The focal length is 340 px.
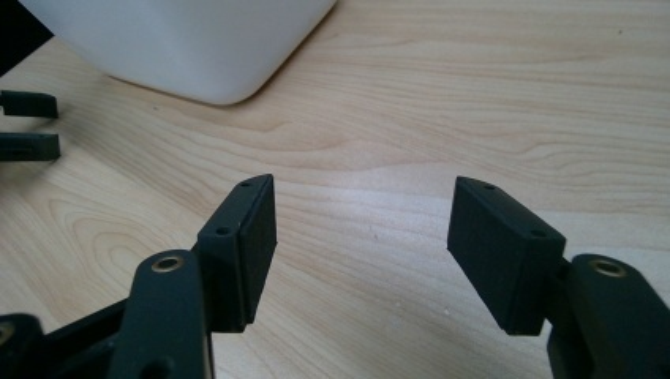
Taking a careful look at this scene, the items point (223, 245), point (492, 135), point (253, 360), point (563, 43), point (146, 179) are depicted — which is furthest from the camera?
point (146, 179)

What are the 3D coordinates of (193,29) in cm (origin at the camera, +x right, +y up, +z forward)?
(-8.2, 9.3, 19.9)

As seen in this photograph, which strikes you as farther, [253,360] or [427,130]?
[427,130]

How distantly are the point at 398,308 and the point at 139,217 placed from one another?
0.579 feet

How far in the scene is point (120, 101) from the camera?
0.319m

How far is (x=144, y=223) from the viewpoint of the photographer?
8.66 inches

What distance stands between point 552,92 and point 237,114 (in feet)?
0.664

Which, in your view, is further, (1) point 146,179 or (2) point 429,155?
(1) point 146,179

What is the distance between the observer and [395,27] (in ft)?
0.849

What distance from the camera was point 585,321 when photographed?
60mm

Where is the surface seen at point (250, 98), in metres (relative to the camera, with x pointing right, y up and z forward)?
(-0.064, 0.069, 0.261)

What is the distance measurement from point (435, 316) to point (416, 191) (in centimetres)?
6.1

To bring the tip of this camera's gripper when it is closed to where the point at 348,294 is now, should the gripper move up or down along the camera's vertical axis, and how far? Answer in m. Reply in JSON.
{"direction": "down", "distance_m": 0.042}

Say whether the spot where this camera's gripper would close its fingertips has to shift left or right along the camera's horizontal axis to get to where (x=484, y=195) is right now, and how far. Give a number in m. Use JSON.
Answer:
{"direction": "right", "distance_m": 0.031}

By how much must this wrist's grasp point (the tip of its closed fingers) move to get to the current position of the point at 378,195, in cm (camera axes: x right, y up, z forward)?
(1.4, 0.4, 6.9)

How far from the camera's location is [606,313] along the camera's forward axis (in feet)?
0.187

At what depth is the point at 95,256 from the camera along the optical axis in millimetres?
217

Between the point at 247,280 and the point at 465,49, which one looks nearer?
the point at 247,280

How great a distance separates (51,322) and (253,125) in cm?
16.9

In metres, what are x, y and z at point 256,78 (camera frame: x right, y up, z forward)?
(-0.055, 0.079, 0.244)

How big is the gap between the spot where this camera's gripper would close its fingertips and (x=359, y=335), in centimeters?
6.6

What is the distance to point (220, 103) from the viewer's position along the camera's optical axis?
9.85 inches

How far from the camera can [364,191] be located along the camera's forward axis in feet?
0.605

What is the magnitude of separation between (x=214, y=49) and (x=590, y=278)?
219 millimetres

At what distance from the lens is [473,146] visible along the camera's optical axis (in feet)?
0.593

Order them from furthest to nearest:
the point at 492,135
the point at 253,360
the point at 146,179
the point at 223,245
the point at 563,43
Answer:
1. the point at 146,179
2. the point at 563,43
3. the point at 492,135
4. the point at 253,360
5. the point at 223,245

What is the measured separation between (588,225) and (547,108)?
0.069 metres
